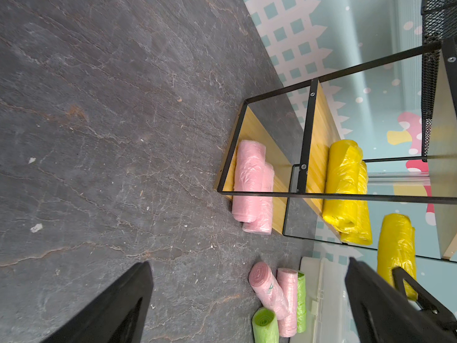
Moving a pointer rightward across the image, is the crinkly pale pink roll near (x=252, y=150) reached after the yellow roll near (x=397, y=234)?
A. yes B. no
B

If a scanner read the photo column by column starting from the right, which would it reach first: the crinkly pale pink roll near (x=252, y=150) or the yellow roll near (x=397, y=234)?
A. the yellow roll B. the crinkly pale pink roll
A

